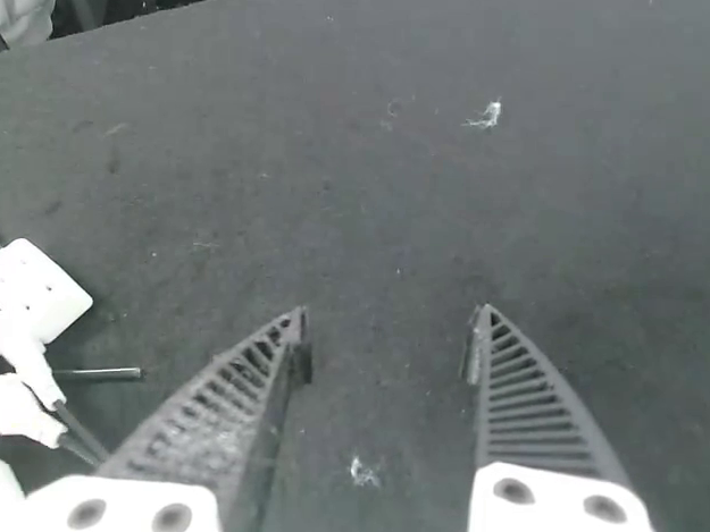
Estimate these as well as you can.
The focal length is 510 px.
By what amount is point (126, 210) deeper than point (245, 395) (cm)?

17.6 cm

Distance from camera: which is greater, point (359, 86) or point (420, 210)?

Point (359, 86)

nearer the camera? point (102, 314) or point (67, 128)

Point (102, 314)

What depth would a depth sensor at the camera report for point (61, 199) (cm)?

28.6 cm

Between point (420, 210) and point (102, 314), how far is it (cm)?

16.2 cm

